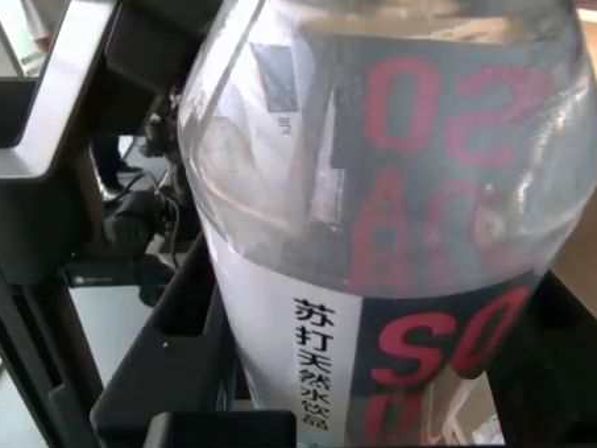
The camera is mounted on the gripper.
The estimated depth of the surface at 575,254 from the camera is 83.5 cm.
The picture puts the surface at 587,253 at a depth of 83.3 cm.
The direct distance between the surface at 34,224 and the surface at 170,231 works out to 42.2 cm.
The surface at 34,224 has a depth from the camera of 23.6 cm.
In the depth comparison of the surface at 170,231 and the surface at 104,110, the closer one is the surface at 104,110.
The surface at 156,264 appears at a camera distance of 68.7 cm.
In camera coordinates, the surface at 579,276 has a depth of 78.3 cm.
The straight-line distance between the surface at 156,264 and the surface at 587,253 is 80.9 cm.
